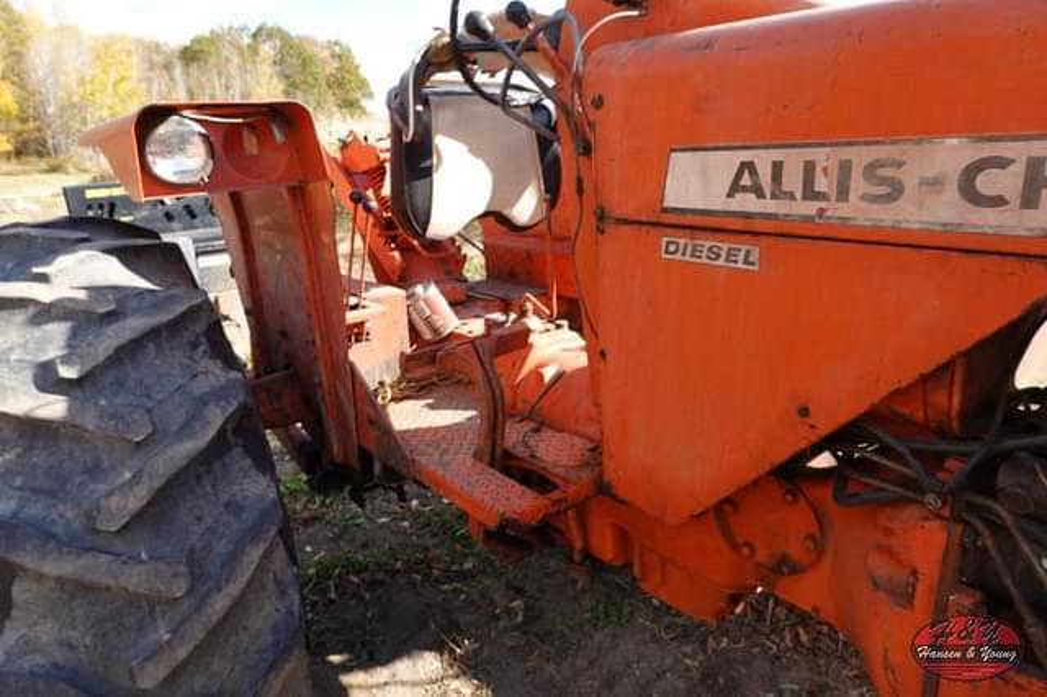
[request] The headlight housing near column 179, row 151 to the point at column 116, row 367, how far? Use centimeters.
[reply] 51.1 centimeters.
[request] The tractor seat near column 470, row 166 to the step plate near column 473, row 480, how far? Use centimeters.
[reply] 77.7 centimeters.
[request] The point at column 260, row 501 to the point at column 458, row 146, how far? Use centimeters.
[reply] 102.3 centimeters.
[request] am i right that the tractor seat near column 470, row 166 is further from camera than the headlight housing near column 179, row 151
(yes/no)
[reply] Yes.
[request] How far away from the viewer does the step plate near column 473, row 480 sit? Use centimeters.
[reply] 229.7 centimeters.
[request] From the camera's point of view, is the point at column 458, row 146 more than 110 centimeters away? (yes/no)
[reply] Yes.
